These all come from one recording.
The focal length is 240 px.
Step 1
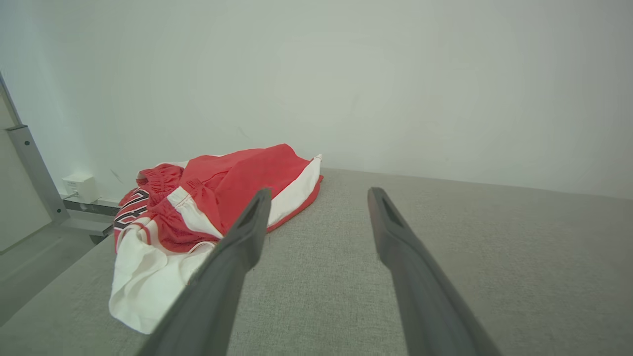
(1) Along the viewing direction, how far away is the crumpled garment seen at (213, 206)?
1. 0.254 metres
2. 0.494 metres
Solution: 1
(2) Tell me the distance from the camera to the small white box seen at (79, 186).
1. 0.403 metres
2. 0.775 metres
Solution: 2
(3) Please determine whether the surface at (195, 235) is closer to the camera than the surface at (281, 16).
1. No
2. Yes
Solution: 2
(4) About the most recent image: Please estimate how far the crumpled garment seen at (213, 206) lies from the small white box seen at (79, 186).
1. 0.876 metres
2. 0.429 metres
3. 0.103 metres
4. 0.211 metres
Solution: 1
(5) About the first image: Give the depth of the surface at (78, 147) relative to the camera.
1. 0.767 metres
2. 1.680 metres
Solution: 1
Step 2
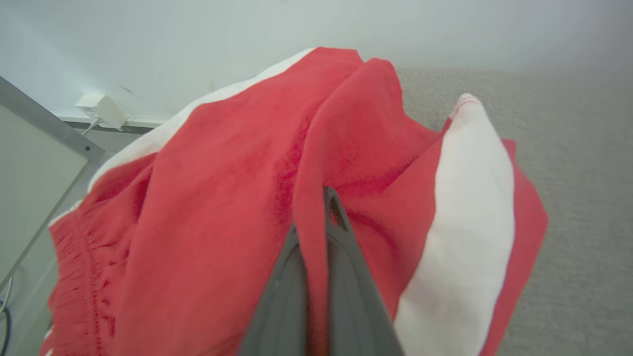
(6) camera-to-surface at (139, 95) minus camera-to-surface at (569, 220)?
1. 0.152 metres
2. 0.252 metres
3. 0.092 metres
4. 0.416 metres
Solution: 4
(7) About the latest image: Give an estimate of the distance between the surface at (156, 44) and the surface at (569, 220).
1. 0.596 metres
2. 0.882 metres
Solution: 1
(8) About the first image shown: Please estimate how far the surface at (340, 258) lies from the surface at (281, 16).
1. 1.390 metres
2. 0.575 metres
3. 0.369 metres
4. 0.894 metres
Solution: 2
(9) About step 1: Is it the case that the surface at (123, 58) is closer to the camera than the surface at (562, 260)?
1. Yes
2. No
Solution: 2
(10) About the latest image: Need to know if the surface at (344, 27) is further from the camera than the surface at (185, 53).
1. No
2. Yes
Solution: 1
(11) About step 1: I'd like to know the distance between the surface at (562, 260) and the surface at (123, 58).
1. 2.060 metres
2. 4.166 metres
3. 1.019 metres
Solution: 3
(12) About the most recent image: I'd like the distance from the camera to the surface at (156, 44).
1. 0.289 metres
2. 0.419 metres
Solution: 2
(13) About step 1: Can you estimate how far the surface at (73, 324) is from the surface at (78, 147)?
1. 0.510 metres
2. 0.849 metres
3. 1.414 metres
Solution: 2
